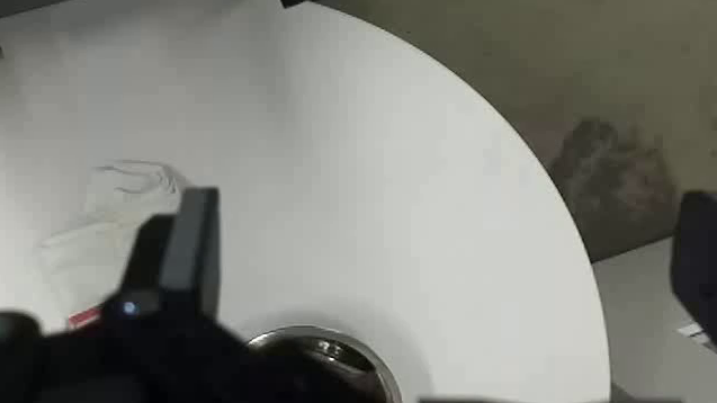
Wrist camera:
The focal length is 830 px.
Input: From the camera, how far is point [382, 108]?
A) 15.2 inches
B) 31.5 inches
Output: B
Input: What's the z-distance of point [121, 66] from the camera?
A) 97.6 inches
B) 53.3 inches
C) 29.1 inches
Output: C
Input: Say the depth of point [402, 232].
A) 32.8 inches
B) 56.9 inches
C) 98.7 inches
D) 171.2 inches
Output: A
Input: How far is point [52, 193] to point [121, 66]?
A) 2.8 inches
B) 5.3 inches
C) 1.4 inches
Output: B
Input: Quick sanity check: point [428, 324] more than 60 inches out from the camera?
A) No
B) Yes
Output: A
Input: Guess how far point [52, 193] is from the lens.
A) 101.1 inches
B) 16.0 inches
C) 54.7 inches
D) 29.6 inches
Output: D
